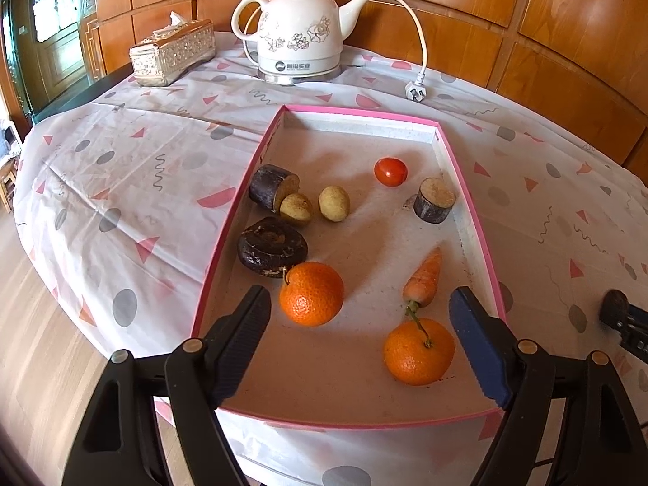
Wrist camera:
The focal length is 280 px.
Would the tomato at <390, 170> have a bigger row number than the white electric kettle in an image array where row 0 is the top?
yes
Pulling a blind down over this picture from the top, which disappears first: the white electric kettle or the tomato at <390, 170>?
the white electric kettle
